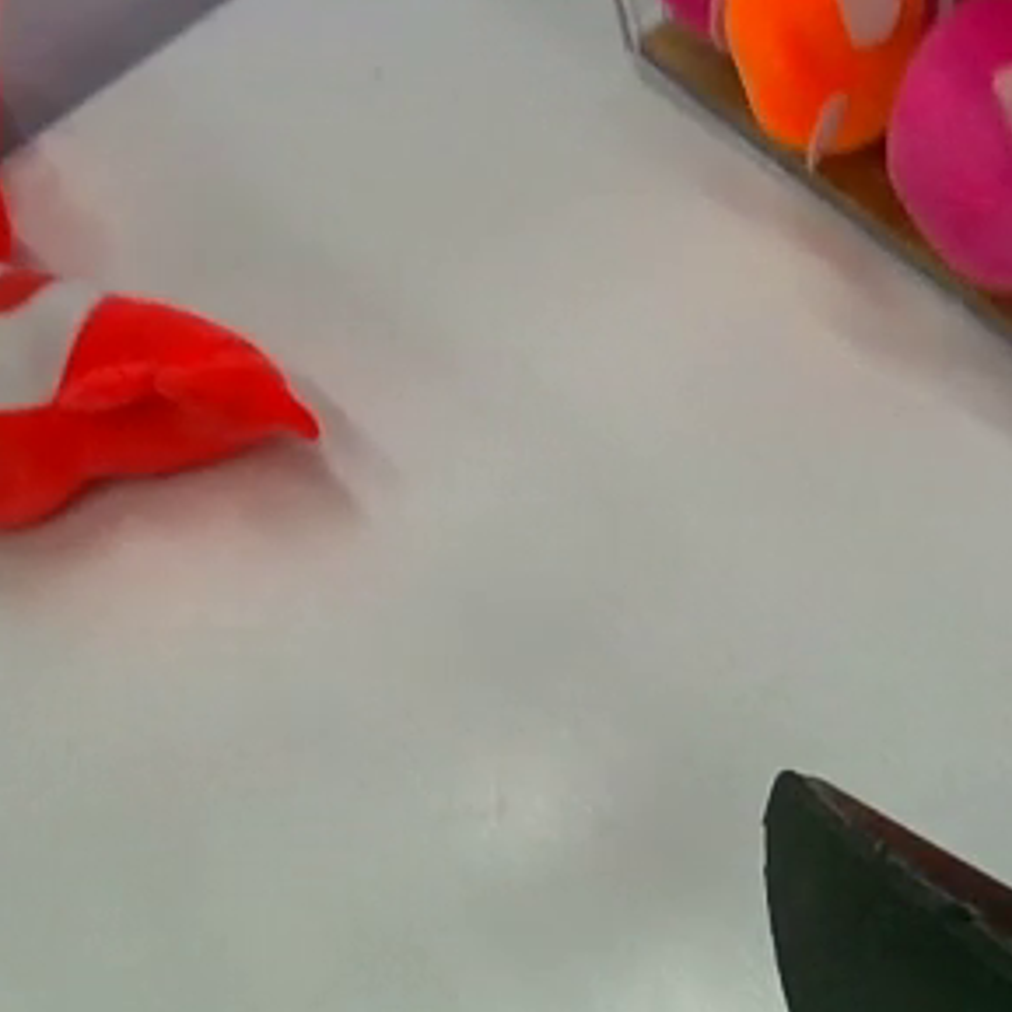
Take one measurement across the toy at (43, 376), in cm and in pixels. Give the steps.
Physical span ≈ 9.4 cm
Endpoints: (10, 265), (79, 496)
Span in pixels = sqrt((79 - 10)^2 + (496 - 265)^2) = 241 px
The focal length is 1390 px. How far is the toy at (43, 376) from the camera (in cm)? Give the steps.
Depth = focal length * physical span / span in pixels = 1390 * 9.4 / 241 = 54.2 cm
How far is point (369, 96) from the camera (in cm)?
67.9
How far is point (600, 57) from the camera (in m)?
0.63
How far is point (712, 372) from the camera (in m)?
0.50
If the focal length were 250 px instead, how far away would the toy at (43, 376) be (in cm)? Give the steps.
Depth = focal length * physical span / span in pixels = 250 * 9.4 / 241 = 9.8 cm
